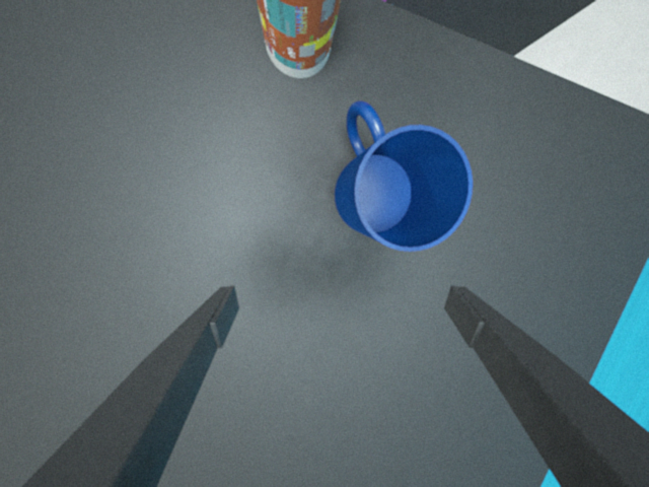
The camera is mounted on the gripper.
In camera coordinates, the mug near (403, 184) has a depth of 262 mm.
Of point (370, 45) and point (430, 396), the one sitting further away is point (430, 396).
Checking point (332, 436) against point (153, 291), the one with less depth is point (153, 291).
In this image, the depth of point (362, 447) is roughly 323 mm.
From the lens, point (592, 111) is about 277 mm away.
